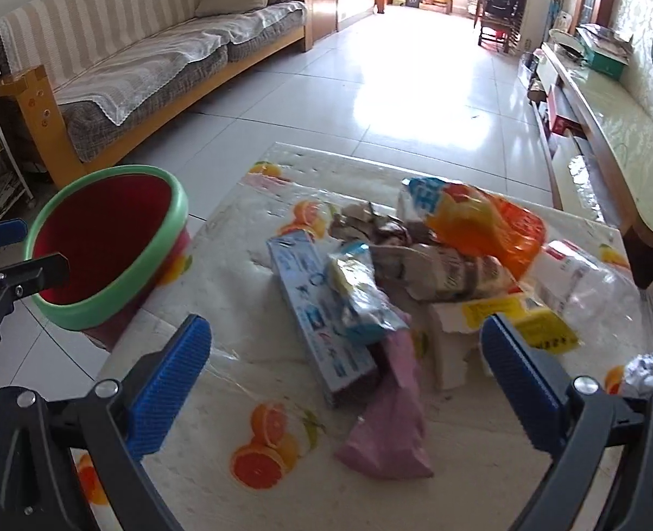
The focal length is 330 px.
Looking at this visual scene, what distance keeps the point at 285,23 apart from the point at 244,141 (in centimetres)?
94.6

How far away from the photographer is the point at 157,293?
307 mm

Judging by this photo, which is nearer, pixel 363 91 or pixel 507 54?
pixel 363 91

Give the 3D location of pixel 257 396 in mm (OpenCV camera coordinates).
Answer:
(-56, 106, 249)

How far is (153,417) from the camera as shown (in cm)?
7.3

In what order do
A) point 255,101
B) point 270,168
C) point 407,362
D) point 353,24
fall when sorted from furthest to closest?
point 353,24 → point 255,101 → point 270,168 → point 407,362

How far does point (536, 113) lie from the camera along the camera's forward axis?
1317 millimetres

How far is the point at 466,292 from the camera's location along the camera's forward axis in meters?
0.28

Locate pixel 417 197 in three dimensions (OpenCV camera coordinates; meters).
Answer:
(0.074, -0.055, 0.262)

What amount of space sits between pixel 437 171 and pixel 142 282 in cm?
107.5

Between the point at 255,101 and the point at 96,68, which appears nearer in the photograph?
the point at 96,68

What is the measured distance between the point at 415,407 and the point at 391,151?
1136 mm

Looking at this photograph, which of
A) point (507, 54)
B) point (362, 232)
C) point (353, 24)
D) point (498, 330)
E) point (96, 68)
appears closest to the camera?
point (498, 330)

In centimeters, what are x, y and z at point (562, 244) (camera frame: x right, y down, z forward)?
(18.9, -1.1, 22.1)

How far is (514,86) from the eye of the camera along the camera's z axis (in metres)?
1.71

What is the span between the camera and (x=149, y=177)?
39.5 centimetres

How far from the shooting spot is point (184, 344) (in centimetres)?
9.5

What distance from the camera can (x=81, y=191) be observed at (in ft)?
1.24

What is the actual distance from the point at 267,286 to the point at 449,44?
9.423ft

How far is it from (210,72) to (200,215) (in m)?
0.69

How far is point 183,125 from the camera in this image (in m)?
1.36

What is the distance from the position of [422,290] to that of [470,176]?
993mm

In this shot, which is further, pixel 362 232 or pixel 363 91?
pixel 363 91
